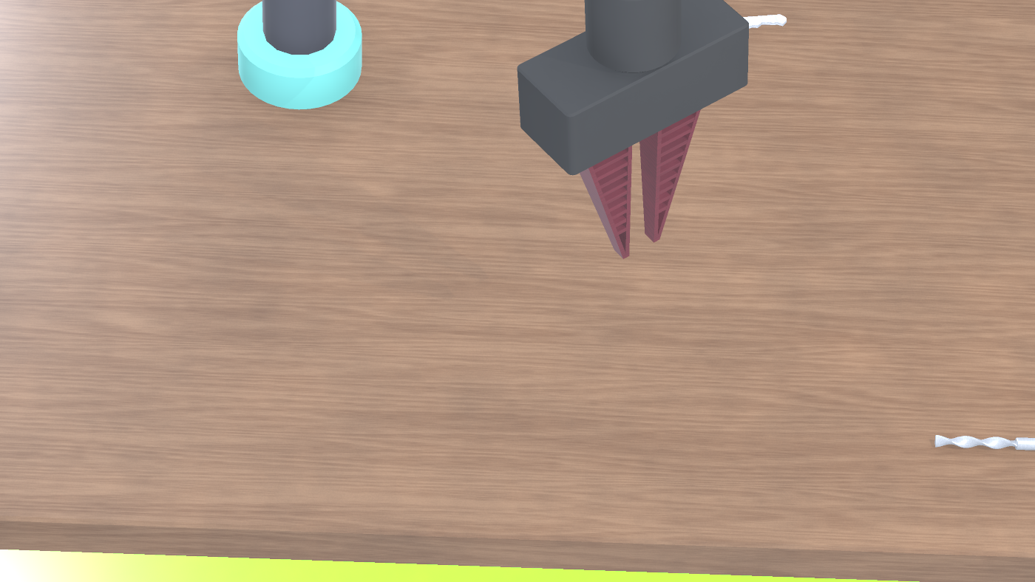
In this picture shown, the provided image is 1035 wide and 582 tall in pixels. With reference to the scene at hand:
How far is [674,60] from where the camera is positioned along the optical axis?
1.491 metres

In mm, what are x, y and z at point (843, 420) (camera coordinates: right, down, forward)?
(186, 74, 1651)

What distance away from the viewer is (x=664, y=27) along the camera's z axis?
1.467 metres

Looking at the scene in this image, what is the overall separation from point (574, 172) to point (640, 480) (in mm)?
209

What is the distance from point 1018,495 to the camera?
1621mm

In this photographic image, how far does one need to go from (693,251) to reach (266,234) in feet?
0.836

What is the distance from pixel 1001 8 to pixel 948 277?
0.809 feet

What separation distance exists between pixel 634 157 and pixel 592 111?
312mm

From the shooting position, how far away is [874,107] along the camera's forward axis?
182.4 cm

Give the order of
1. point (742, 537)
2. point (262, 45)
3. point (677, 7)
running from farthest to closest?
point (262, 45) > point (742, 537) > point (677, 7)

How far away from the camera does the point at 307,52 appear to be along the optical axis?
5.838 feet

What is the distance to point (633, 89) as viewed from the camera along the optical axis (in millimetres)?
1483

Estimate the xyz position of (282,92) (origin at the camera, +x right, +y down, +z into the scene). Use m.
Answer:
(-0.144, -0.122, 1.783)

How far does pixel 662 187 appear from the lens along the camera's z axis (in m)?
1.584

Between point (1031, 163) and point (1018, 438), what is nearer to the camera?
point (1018, 438)

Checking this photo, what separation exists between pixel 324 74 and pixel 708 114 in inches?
9.52

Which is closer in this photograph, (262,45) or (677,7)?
(677,7)

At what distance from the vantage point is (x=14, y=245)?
171.1cm

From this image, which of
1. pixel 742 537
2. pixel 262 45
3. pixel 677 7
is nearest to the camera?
pixel 677 7

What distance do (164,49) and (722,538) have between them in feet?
1.646

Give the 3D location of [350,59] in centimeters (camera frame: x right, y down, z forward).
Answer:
(-10.3, -14.3, 178.6)

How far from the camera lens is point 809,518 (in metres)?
1.603
